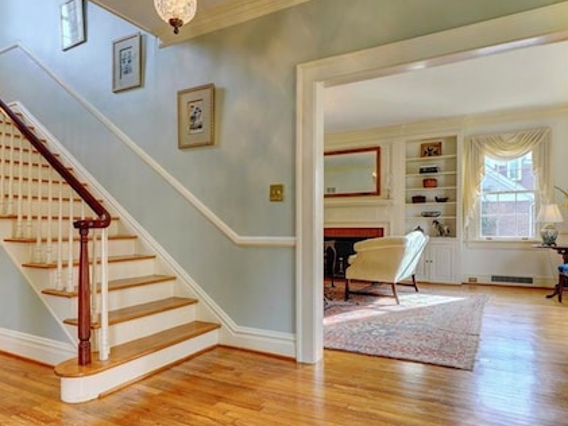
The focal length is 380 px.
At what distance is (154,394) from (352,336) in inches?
66.1

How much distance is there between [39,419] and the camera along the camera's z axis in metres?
1.83

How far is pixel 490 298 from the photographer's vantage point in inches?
185

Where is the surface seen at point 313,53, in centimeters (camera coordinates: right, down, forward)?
(20, -110, 263)

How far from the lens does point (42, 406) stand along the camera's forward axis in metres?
1.97

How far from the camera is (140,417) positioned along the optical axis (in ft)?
6.08

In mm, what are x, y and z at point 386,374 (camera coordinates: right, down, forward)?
(654, 1029, 2386)

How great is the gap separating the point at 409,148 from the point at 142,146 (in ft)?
14.9

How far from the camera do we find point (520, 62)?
3.88m

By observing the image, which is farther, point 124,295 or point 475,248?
point 475,248

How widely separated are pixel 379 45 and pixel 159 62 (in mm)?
1970

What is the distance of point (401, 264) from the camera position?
14.0 ft

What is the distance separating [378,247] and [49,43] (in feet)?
14.5

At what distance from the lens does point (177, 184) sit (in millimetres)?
3239

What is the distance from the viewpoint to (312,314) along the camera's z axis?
8.54ft

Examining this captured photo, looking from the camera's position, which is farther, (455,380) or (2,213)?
(2,213)

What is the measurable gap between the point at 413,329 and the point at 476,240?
3.12 m

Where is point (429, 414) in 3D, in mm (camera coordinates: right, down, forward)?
(729, 1011, 1871)

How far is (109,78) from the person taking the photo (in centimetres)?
370

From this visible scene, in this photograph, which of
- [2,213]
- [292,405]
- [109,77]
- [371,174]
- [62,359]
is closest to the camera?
[292,405]

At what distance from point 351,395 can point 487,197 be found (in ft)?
15.9

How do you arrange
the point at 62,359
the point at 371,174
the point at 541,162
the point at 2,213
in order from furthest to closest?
1. the point at 371,174
2. the point at 541,162
3. the point at 2,213
4. the point at 62,359

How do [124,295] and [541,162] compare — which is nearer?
[124,295]
